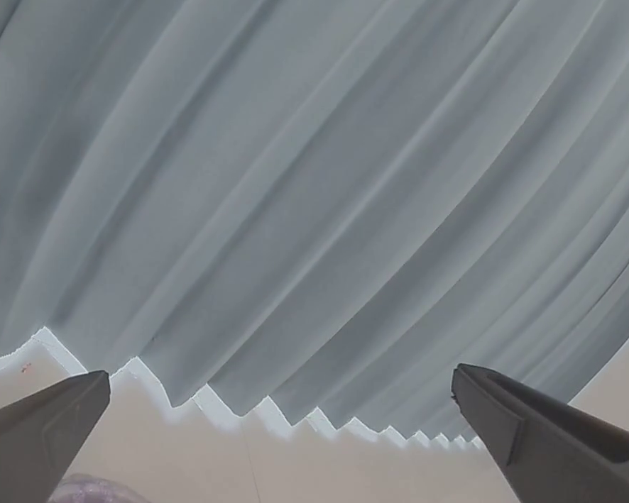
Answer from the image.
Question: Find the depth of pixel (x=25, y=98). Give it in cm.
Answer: 36.0

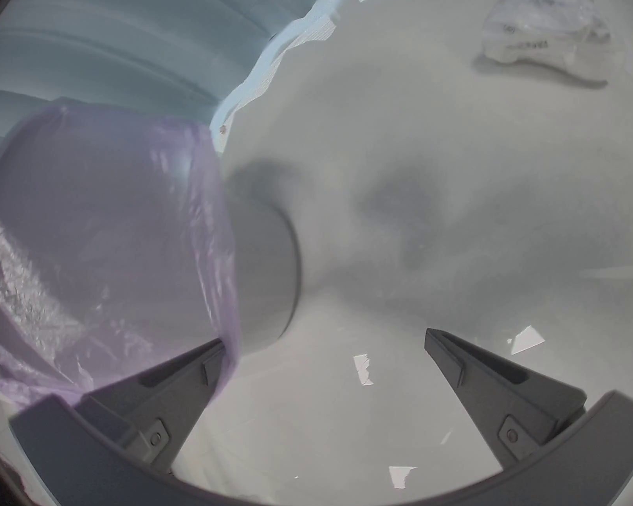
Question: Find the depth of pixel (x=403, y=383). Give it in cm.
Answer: 11.2

